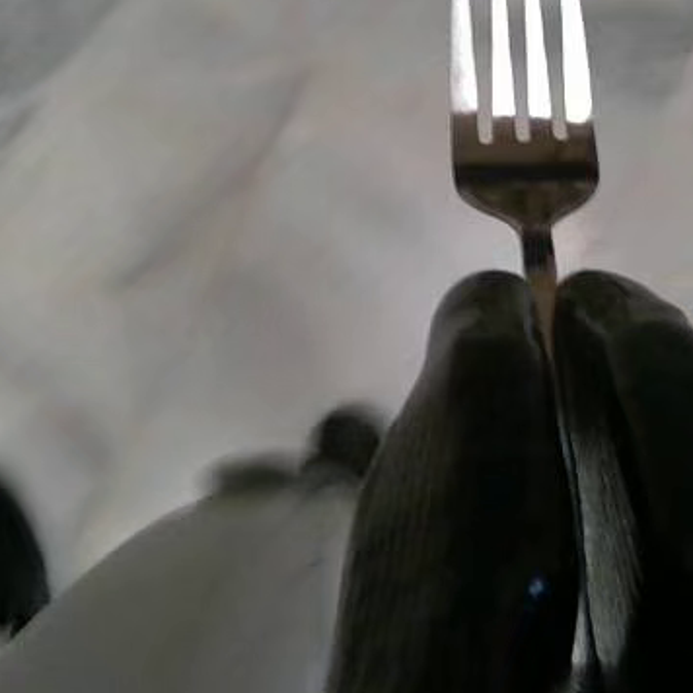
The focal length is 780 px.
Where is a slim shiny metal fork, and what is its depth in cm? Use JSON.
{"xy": [528, 172], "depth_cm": 12.0}
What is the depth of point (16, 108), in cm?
67.7
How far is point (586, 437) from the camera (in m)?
0.07
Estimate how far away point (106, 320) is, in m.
0.65
